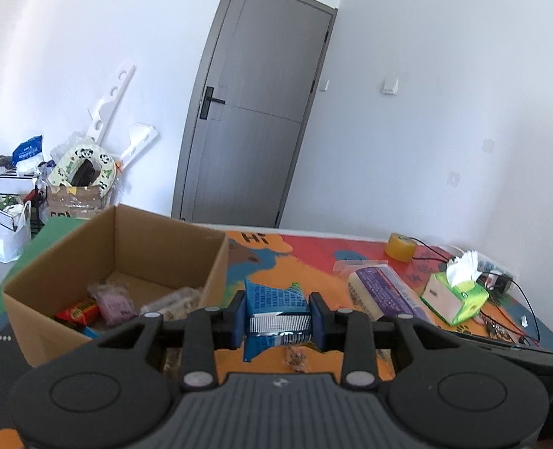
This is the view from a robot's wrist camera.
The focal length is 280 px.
| the grey door located at <253, 126> depth (from camera) | 187 centimeters. |
| sensor-to-blue snack packet located at <275, 307> distance | 13 centimeters. |
| straight-line distance the open cardboard box located at <216, 266> to the blue snack packet located at <275, 307> | 13 centimeters. |
